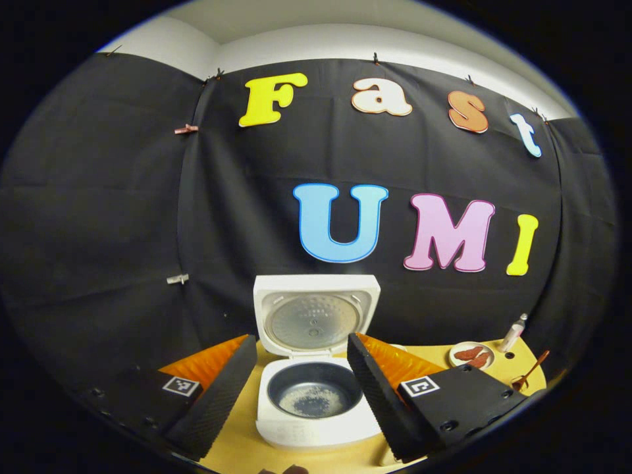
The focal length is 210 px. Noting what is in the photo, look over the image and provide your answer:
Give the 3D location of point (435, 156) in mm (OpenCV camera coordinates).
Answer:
(429, -323, 609)

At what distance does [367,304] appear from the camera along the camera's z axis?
384 mm

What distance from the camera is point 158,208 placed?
625 millimetres

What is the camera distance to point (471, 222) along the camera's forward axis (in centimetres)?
61.5

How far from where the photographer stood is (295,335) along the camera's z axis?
15.80 inches

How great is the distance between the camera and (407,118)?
1.999ft

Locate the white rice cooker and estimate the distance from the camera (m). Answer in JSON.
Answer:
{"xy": [315, 401], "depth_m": 0.351}

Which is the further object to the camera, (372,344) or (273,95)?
(273,95)

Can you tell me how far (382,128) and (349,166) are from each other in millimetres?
215

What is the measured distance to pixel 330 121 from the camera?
2.179ft

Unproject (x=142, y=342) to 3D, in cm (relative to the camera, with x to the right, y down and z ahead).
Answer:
(-65.4, 45.9, 49.8)

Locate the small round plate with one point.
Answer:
(471, 354)

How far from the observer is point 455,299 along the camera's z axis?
0.67 m

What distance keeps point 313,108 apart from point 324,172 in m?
0.30

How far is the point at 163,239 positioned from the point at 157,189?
225 mm

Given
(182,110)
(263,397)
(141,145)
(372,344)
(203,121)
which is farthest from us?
(203,121)

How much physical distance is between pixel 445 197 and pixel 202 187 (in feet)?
3.05

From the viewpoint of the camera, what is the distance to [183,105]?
0.61 meters
